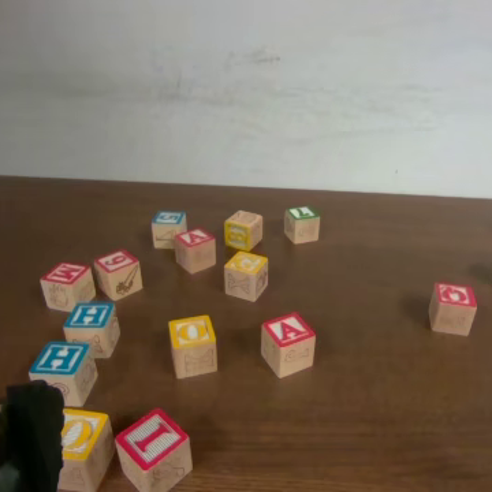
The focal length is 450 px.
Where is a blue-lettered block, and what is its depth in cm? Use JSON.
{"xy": [63, 366], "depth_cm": 29.1}
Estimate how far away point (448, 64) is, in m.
0.548
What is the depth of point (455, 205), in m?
0.610
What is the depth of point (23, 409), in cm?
8.1
